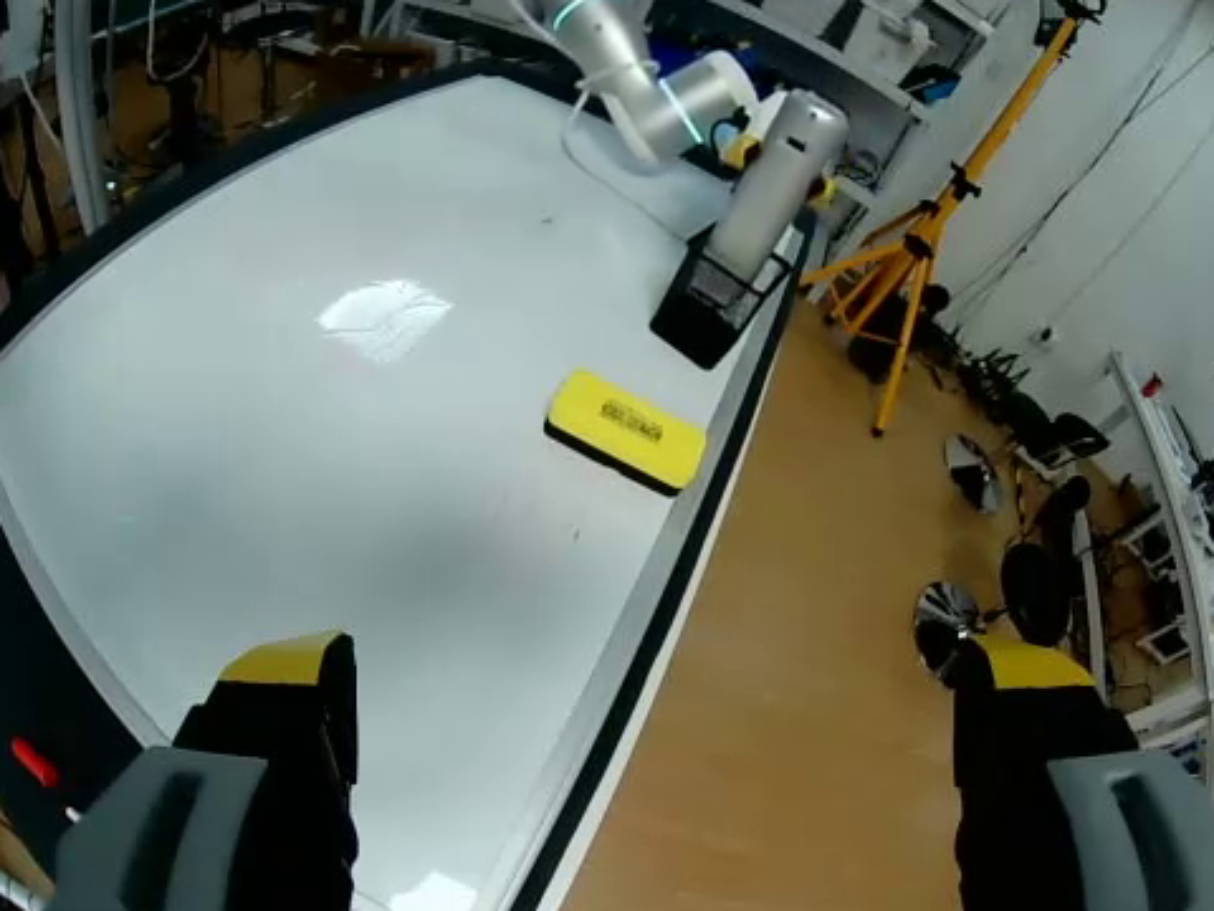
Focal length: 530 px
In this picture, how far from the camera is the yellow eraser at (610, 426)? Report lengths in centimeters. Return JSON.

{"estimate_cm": 36.7}

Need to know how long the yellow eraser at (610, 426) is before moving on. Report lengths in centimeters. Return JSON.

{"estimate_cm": 11.1}

